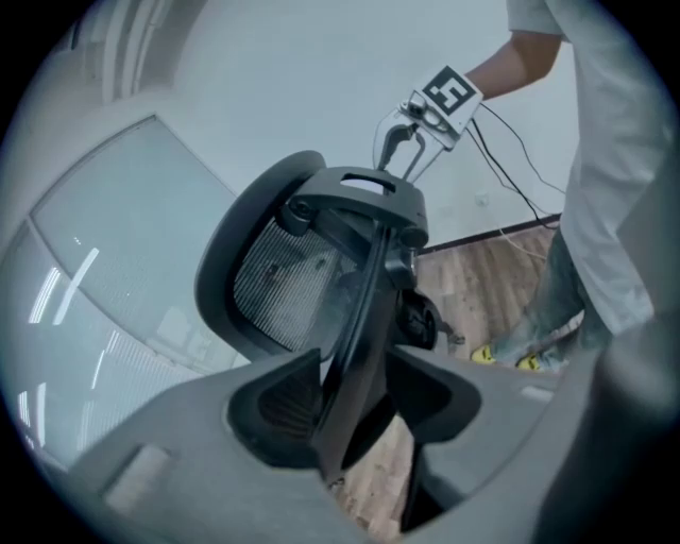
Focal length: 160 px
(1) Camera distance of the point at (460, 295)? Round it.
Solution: About 91 cm
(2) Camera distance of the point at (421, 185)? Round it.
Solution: About 87 cm
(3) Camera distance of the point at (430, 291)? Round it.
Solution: About 106 cm
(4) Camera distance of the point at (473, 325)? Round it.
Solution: About 77 cm
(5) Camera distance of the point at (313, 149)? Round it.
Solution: About 84 cm
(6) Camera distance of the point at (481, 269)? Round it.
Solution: About 90 cm
